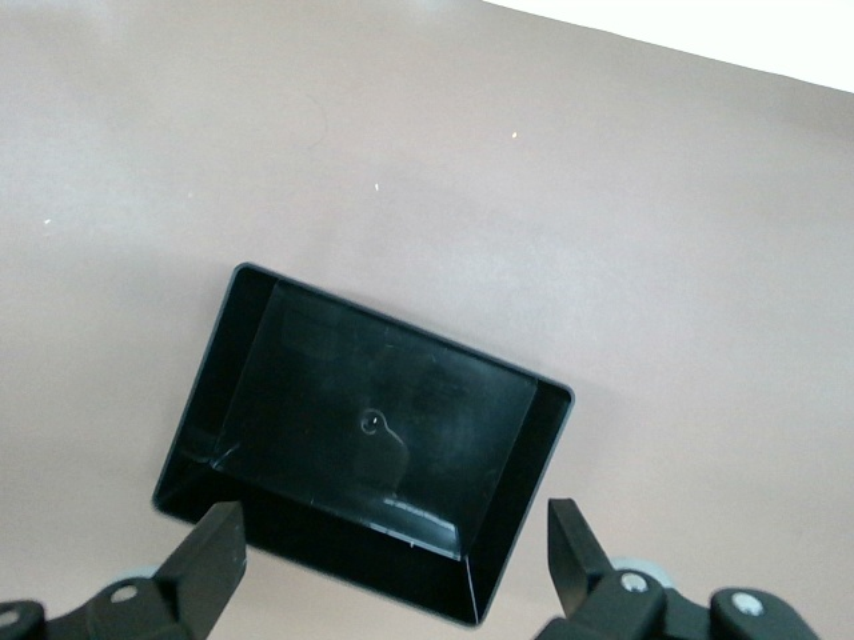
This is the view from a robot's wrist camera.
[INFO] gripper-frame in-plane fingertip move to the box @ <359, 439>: 2.4 in to the left / 4.4 in down.
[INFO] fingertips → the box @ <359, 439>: 16.0 in.
